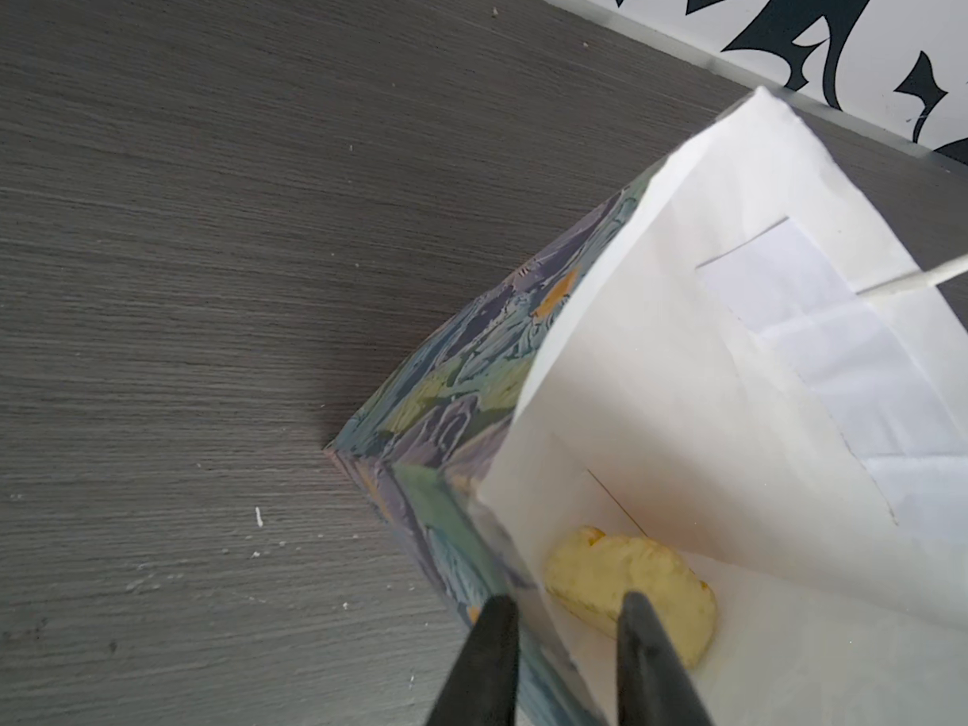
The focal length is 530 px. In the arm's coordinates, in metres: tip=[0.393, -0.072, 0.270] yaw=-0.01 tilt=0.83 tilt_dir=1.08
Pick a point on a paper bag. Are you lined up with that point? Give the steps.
Paper bag: at (957, 647)
Where the gripper would land, going straight down: (549, 632)
Offset right in the picture ≈ 0.178 m
Offset up in the picture ≈ -0.032 m
Picture right, in the arm's axes = (cos(yaw), sin(yaw)) = (cos(-0.01), sin(-0.01)) = (1.000, -0.010)
Picture up, in the arm's axes = (-sin(yaw), cos(yaw)) = (0.010, 1.000)
Move = offset right × picture right + offset up × picture up = 0.178 × (1.000, -0.010) + (-0.032) × (0.010, 1.000) = (0.178, -0.034) m
Goal = tip + move = (0.393, -0.072) + (0.178, -0.034) = (0.571, -0.106) m
Distance to move = √(0.178² + (-0.034)²) = 0.181 m
Lined up (within 0.02 m)? 0.181 ≥ 0.02, so no
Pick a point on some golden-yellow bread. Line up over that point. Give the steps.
Golden-yellow bread: at (581, 571)
Where the gripper would land, going straight down: (549, 632)
Offset right in the picture ≈ 0.094 m
Offset up in the picture ≈ -0.018 m, ignoring height (the point only appears above the landing spot because of the viewpoint)
Picture right, in the arm's axes = (cos(yaw), sin(yaw)) = (cos(-0.01), sin(-0.01)) = (1.000, -0.010)
Picture up, in the arm's axes = (-sin(yaw), cos(yaw)) = (0.010, 1.000)
Move = offset right × picture right + offset up × picture up = 0.094 × (1.000, -0.010) + (-0.018) × (0.010, 1.000) = (0.094, -0.019) m
Goal = tip + move = (0.393, -0.072) + (0.094, -0.019) = (0.487, -0.091) m
Distance to move = √(0.094² + (-0.019)²) = 0.096 m
Lined up to begin with (within 0.02 m)? 0.096 ≥ 0.02, so no
